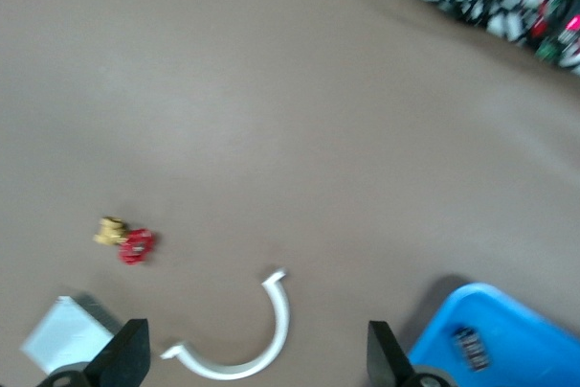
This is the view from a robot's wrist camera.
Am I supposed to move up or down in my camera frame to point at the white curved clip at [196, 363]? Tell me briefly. In the picture, down.
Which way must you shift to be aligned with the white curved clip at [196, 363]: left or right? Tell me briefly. Left, judging by the image.
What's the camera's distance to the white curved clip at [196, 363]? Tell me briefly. Looks like 0.499 meters.
